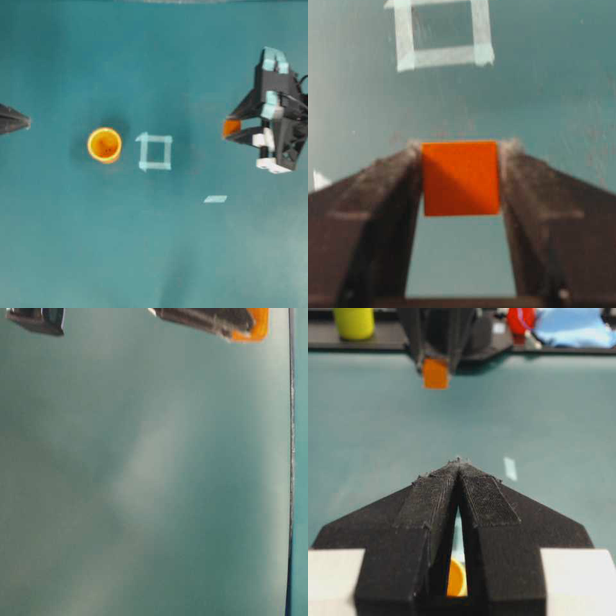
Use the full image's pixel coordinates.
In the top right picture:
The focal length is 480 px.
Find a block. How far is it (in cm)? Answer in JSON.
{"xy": [459, 177], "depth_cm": 15.4}
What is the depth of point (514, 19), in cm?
32.0
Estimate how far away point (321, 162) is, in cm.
30.8
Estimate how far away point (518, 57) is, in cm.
31.5
